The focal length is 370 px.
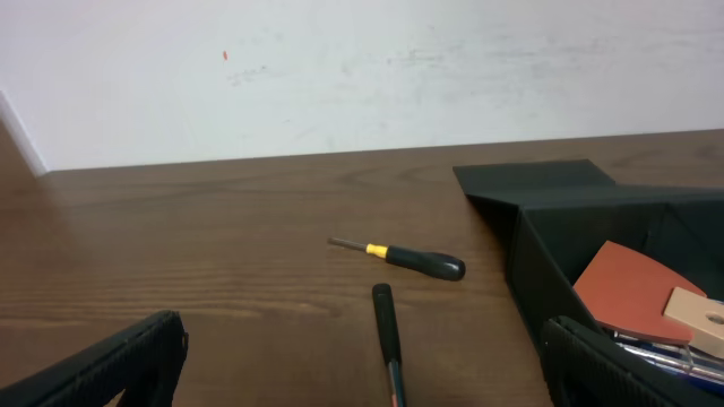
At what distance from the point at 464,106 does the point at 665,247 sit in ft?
1.130

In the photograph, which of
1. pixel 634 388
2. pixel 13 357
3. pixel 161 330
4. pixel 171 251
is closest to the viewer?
pixel 634 388

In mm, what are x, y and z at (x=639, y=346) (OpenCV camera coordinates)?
(180, 94, 239)

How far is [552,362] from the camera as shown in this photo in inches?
3.54

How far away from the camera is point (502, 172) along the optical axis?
0.521 metres

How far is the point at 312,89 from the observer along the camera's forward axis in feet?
1.861

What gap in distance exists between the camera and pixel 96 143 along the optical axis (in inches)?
23.91

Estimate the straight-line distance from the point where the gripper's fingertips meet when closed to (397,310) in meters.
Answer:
0.233

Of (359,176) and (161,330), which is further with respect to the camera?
(359,176)

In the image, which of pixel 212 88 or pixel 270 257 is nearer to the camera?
pixel 270 257

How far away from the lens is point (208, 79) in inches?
21.93

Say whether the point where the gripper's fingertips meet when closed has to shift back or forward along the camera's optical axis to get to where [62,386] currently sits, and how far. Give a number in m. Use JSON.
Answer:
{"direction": "back", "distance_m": 0.036}

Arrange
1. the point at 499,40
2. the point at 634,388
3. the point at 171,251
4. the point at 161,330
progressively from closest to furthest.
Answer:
1. the point at 634,388
2. the point at 161,330
3. the point at 171,251
4. the point at 499,40

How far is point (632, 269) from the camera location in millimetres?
272

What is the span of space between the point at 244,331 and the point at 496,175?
1.244 ft

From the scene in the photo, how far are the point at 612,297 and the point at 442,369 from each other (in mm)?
128

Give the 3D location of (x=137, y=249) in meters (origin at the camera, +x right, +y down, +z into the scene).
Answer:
(-0.263, 0.052, 0.420)

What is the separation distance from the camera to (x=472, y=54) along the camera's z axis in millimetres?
544

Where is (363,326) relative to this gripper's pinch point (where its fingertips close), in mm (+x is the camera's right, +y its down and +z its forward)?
(-1, 68, 212)

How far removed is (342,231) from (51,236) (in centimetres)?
36.5

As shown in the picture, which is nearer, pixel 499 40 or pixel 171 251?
pixel 171 251

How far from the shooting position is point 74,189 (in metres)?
0.566

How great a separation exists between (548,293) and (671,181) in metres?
0.354

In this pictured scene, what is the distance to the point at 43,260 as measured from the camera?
16.21 inches

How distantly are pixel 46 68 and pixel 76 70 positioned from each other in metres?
0.042

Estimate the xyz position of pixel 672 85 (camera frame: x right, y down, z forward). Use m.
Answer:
(0.482, -0.187, 0.571)

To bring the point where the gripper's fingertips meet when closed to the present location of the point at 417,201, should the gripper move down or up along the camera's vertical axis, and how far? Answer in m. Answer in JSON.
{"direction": "up", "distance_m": 0.037}
